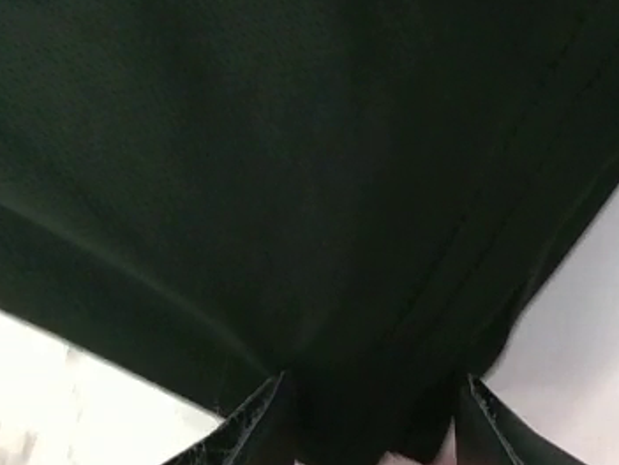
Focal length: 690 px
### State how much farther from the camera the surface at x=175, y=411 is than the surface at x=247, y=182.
My estimate is 2.3 cm.

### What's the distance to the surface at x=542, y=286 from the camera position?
The depth is 13.9 cm.

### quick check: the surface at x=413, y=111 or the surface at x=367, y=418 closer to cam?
Should be the surface at x=413, y=111.

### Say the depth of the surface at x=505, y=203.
The depth is 13.0 cm.

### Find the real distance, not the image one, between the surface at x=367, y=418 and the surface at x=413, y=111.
6.9 cm

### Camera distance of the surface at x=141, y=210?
I'd estimate 14.0 cm.

